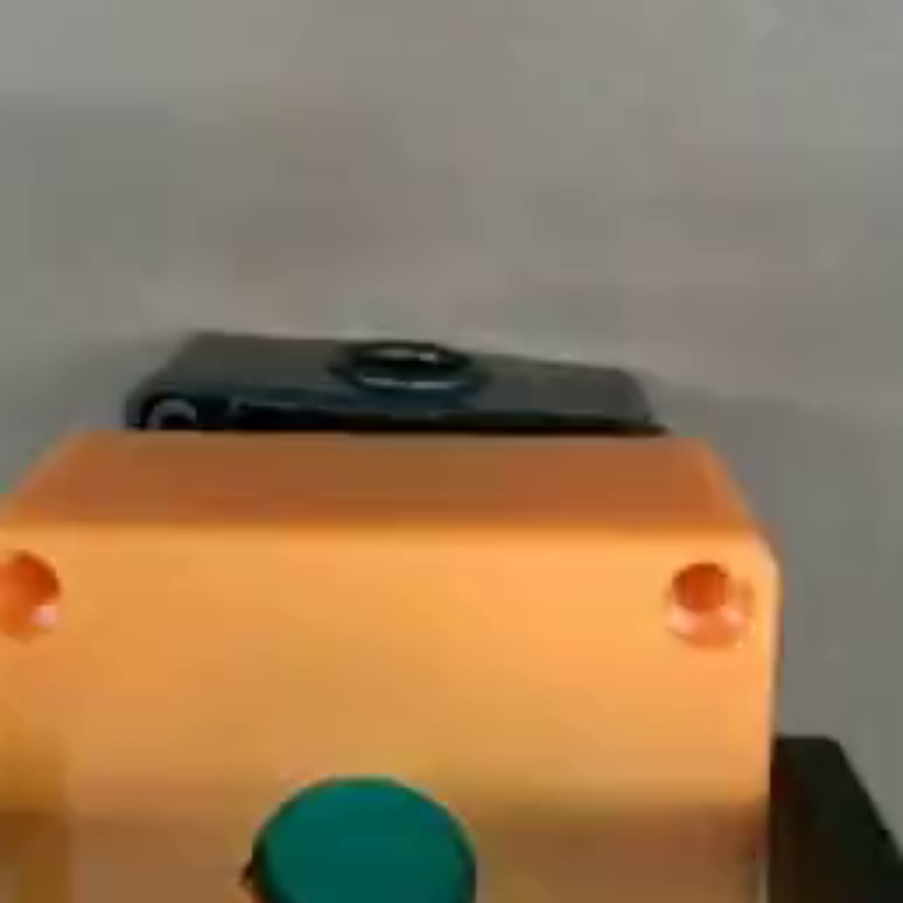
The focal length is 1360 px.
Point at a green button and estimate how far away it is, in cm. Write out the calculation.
Location: (369, 869)
Edges: (246, 873), (474, 873)
Span in pixels = 474 - 246 = 228 px
Real span ≈ 2.2 cm
Distance = focal length * real span / span in pixels = 1360 * 2.2 / 228 = 13.1 cm
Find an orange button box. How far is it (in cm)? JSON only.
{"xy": [362, 579], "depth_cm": 12.6}
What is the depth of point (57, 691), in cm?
12.8
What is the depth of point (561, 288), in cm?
20.0
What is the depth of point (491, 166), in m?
0.197
